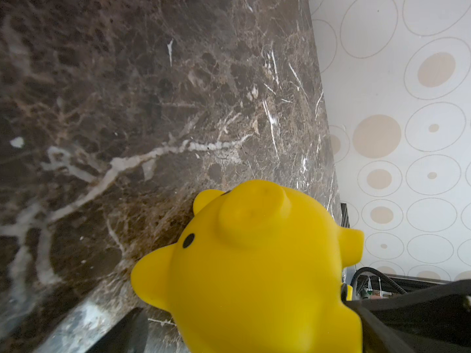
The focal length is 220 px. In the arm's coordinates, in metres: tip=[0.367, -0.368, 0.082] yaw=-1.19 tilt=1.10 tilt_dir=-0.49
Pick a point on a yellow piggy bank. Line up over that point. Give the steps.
Yellow piggy bank: pixel (246, 281)
Spot straight below the gripper: (248, 319)
Gap right in the picture ~ -0.013 m
Gap up in the picture ~ 0.017 m
Picture right, in the arm's axes = (cos(yaw), sin(yaw)) = (cos(-1.19), sin(-1.19)) = (0.372, -0.928)
Picture up, in the arm's axes = (-sin(yaw), cos(yaw)) = (0.928, 0.372)
Move = gap right * picture right + gap up * picture up = -0.013 * (0.372, -0.928) + 0.017 * (0.928, 0.372) = (0.011, 0.018) m
New position = tip + move = (0.367, -0.368) + (0.011, 0.018) = (0.378, -0.350) m
Distance to move = sqrt(0.011**2 + 0.018**2) = 0.021 m
Lined up to begin with (within 0.02 m)? 0.021 >= 0.02, so no
